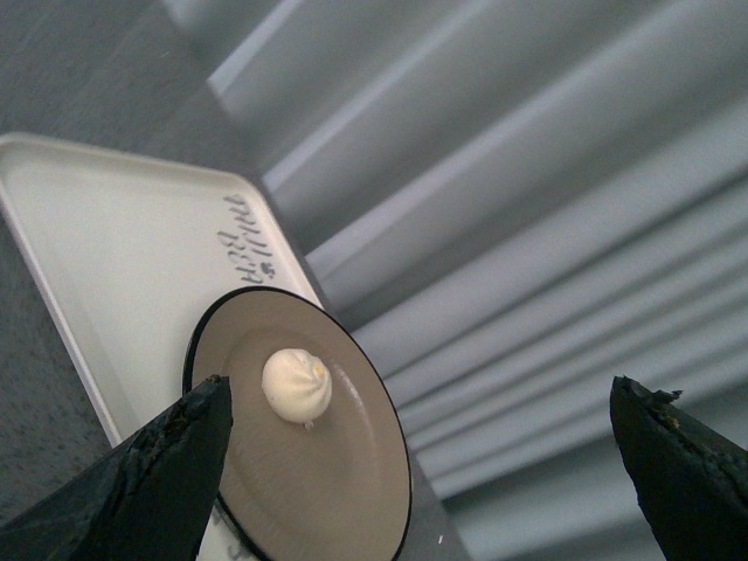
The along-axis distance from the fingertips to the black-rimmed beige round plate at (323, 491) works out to 137 mm.
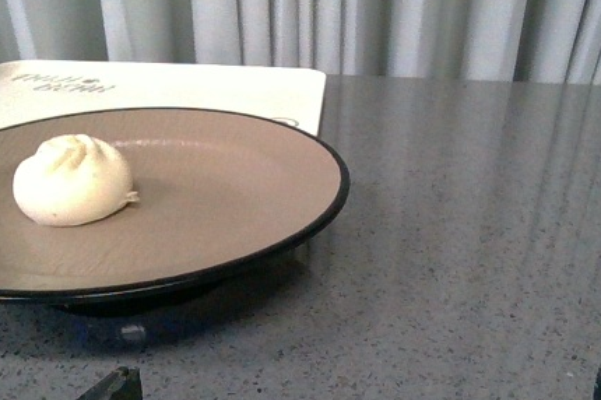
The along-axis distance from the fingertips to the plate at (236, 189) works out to 222 mm.
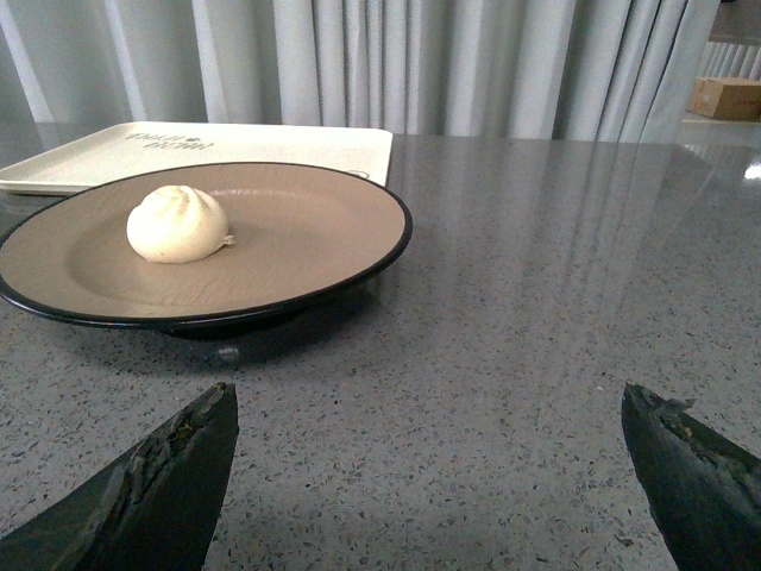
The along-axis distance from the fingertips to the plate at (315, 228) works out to 226 mm.
